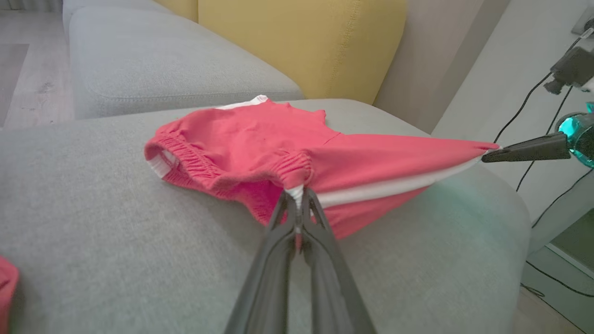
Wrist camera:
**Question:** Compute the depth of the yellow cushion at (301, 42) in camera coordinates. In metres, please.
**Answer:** around 0.735 m

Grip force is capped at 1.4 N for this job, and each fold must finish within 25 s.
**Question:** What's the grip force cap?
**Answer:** The grip force is capped at 1.4 N.

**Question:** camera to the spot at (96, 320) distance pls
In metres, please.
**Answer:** around 0.122 m

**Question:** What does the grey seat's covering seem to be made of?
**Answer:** Woven fabric

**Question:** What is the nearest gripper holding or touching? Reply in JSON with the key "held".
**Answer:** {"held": "red and white garment"}

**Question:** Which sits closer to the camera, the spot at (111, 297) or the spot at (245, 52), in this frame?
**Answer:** the spot at (111, 297)

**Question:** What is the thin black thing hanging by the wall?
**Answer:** A cable

